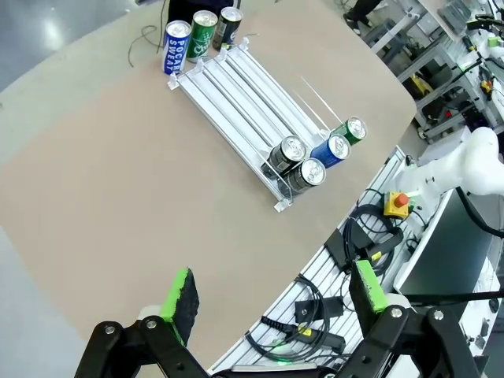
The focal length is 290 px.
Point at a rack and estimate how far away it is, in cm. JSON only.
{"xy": [231, 88], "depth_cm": 64.0}
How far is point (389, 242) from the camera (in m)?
0.817
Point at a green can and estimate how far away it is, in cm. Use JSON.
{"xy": [352, 129], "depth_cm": 54.9}
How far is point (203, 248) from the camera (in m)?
0.540
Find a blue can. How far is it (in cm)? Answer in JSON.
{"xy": [177, 33], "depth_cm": 49.3}
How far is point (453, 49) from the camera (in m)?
1.477
